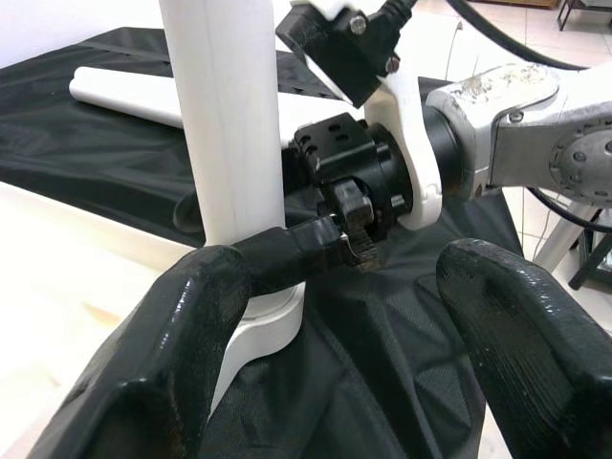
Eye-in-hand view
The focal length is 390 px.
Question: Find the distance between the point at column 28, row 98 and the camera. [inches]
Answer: 17.4 inches

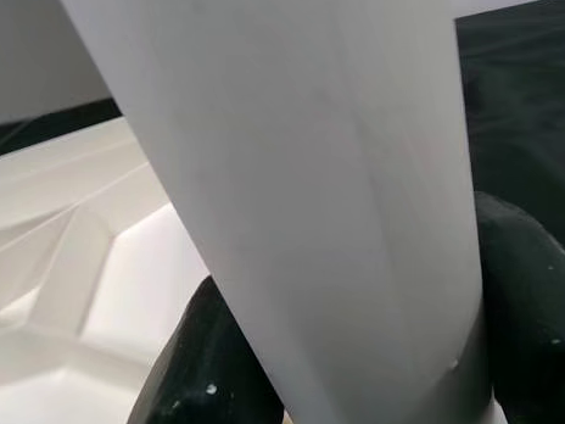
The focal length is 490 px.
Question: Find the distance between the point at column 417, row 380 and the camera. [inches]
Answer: 2.3 inches

